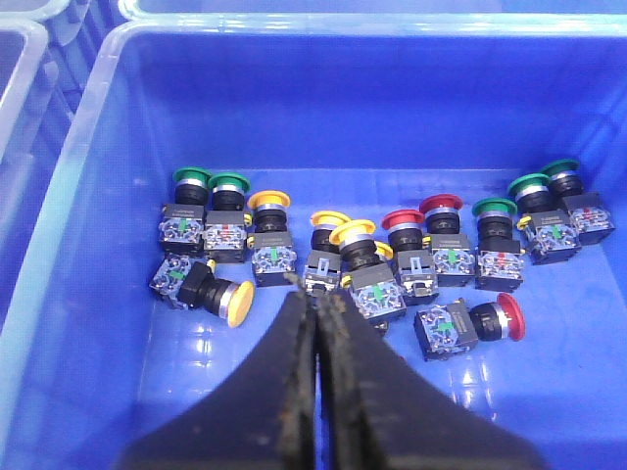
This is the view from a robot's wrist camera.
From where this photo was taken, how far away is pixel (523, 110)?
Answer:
0.420 meters
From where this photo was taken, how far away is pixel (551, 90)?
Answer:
0.403 meters
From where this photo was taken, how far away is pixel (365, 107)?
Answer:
0.410 meters
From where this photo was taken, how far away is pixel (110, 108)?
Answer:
0.316 meters
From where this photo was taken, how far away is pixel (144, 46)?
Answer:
0.351 meters
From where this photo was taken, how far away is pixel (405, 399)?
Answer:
0.067 meters
